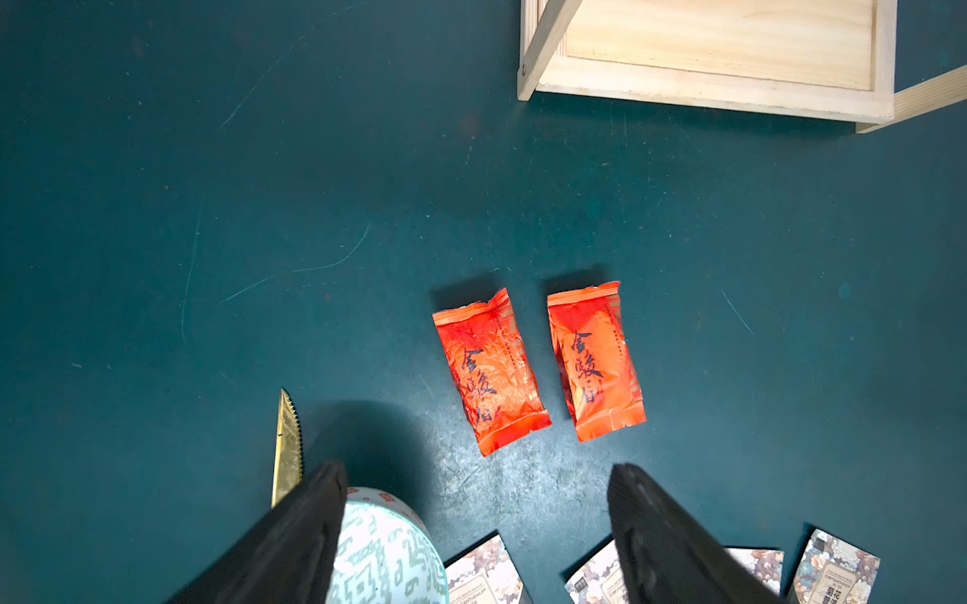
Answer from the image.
Input: Should the TCP slide left or right to align with the gold knife?
[1] right
[2] left
Output: 2
Input: Would a 5 centimeters advance of the TCP along its approach vector fall short of the red sachet at (481, 341)?
[1] Yes
[2] No
Output: 1
Input: How far does the TCP still need to travel forward to reach the level of the gold knife?
[1] 10.6 centimeters
[2] 19.5 centimeters
[3] 35.8 centimeters
[4] 5.8 centimeters
Output: 1
